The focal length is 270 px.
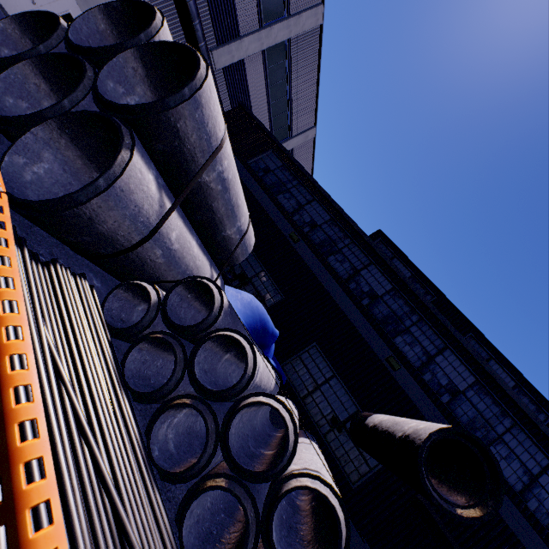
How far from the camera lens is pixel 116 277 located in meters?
5.64

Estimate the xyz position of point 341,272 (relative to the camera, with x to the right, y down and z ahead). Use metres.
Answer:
(2.66, -0.08, 10.86)

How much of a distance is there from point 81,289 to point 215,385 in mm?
2523

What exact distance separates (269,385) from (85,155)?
19.2 ft

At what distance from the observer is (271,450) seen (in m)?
4.76

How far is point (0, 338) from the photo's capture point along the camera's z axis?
1003 millimetres

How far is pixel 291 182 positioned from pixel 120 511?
494 inches

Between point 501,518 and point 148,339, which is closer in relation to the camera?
point 148,339

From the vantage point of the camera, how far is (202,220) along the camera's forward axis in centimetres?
691

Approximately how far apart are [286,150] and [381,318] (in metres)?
9.06

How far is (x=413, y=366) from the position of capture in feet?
29.8

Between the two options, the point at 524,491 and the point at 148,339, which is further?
the point at 524,491

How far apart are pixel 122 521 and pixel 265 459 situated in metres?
2.14

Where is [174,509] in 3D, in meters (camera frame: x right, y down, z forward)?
(-1.27, 2.99, 3.48)

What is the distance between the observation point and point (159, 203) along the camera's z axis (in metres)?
4.79

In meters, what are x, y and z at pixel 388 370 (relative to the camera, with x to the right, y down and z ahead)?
(3.77, 3.17, 9.11)

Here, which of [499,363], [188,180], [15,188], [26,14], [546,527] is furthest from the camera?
[499,363]

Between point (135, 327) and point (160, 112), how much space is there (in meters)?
3.44

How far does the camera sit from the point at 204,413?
147 inches

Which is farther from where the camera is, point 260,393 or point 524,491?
point 524,491

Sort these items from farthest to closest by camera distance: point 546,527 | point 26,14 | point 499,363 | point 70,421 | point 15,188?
point 499,363
point 546,527
point 26,14
point 15,188
point 70,421

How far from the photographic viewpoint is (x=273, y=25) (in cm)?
1557

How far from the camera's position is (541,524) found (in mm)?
7258
